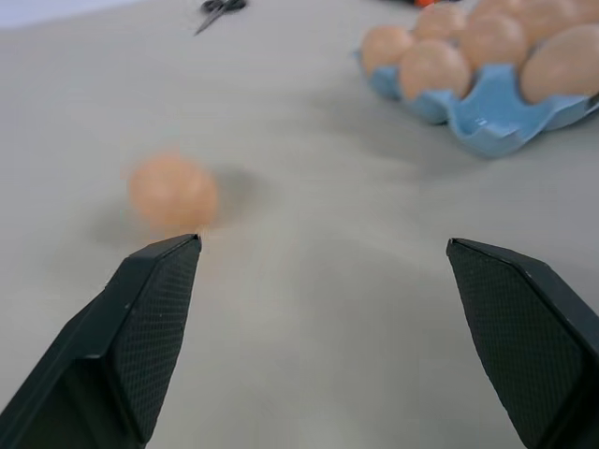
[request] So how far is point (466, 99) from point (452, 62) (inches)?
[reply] 1.4
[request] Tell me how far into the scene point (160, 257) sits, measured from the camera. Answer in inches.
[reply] 3.0
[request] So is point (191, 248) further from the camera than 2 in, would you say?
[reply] yes
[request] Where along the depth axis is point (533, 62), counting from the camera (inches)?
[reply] 8.7
